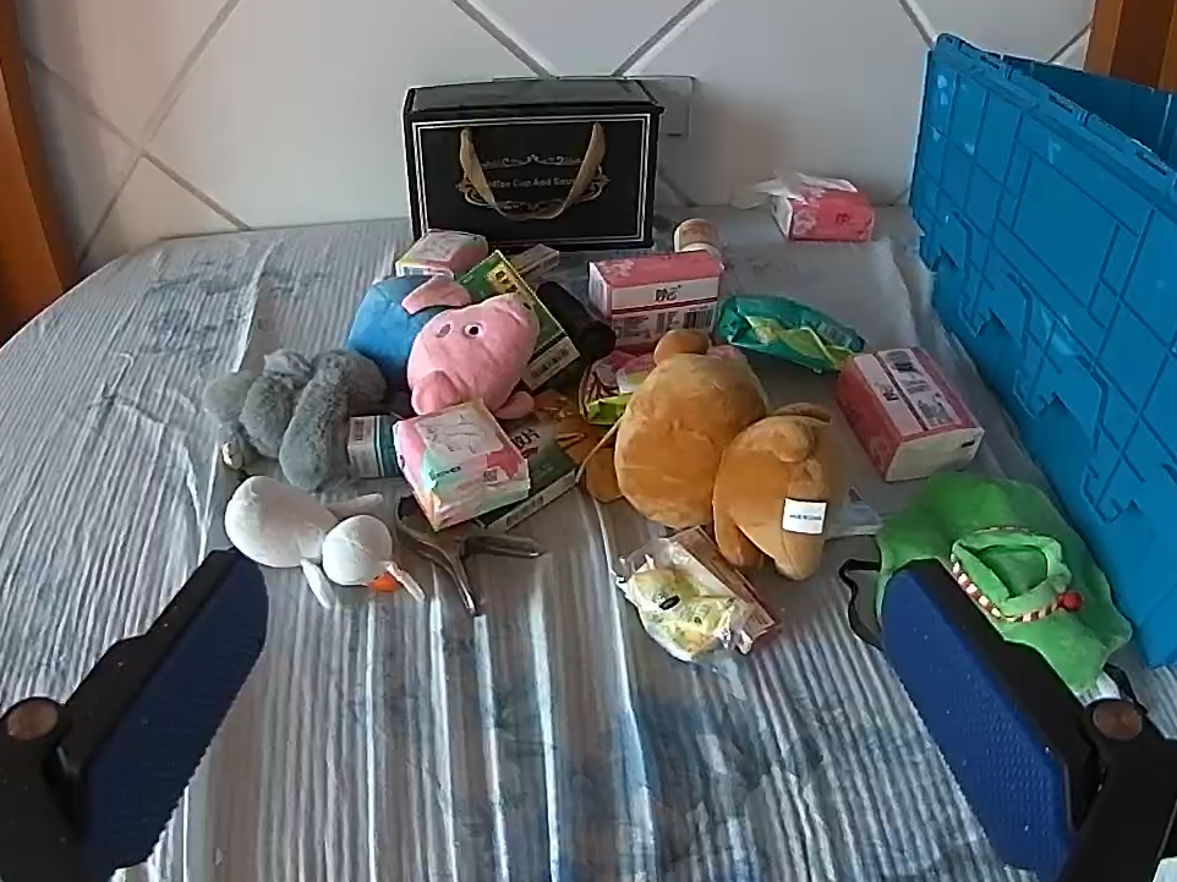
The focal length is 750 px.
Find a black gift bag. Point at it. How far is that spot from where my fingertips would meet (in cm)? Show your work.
Where the fingertips would meet: pixel (566, 539), depth ≈ 13.1 cm
Black gift bag: pixel (531, 166), depth ≈ 81.0 cm
Ahead = object depth - fingertip depth = 81.0 - 13.1 = 67.9 cm
Right of the fingertips ≈ -3.9 cm
Down from the fingertips ≈ -22.9 cm
Straight-line distance = √(ahead² + right² + down²) = √(67.9² + (-3.9)² + (-22.9)²) = 71.8 cm
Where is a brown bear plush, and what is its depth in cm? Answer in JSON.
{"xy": [735, 461], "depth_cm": 45.7}
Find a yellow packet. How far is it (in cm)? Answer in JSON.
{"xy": [694, 595], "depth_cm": 44.9}
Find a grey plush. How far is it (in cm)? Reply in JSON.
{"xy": [302, 411], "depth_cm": 56.1}
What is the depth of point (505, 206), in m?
0.83
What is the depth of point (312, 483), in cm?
55.6
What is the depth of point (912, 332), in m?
0.73
